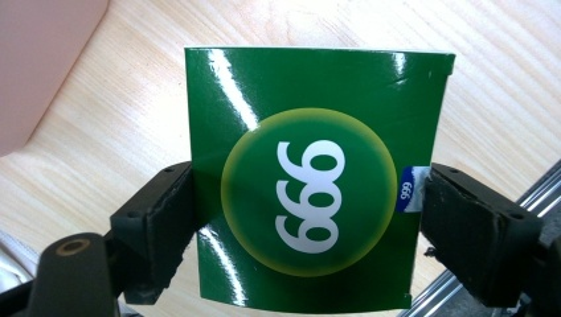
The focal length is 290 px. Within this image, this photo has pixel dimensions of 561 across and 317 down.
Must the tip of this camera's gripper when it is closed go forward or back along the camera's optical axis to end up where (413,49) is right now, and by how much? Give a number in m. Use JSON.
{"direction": "forward", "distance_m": 0.078}

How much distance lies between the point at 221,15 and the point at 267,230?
0.505ft

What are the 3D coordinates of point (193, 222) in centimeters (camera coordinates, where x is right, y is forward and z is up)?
(-2.7, 9.1, -2.0)

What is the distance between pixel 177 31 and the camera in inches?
7.38

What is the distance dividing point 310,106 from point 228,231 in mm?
46

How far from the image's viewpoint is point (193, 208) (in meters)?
0.090

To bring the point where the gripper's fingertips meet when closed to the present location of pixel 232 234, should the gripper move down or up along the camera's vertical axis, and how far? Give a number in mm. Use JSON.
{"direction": "down", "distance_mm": 18}

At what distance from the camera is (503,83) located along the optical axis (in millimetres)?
194

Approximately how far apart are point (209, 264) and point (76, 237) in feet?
0.136

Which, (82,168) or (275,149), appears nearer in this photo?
(275,149)

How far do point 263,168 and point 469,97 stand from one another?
0.180 meters

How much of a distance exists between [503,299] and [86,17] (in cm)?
23.2

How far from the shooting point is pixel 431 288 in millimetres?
230

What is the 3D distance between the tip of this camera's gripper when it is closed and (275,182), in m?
0.029

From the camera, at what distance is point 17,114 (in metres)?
0.173

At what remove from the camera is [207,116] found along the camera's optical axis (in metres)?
0.082

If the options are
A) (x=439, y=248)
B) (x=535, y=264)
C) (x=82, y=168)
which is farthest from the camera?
(x=82, y=168)

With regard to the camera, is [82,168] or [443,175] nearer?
[443,175]

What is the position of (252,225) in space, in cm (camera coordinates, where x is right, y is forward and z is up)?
(-0.9, 8.9, -2.1)

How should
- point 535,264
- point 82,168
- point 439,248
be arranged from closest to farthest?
point 535,264 < point 439,248 < point 82,168

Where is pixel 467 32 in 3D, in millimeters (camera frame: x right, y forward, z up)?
(123, 187, 83)

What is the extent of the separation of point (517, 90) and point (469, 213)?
18.0cm

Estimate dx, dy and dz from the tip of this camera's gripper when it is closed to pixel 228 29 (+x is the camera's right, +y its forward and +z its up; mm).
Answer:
(-43, 75, 91)

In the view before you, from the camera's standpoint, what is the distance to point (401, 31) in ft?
0.613

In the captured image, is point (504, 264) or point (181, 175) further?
point (181, 175)

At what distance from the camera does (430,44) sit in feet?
0.619

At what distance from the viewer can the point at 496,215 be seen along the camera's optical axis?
0.208ft
